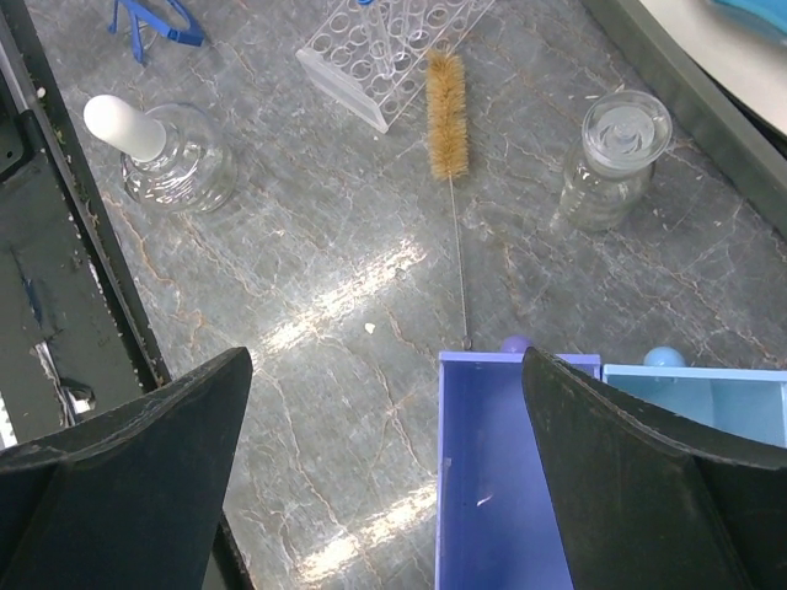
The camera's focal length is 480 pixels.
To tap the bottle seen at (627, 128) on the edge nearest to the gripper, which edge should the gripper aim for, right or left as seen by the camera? left
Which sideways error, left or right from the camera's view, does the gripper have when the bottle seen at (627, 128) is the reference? left
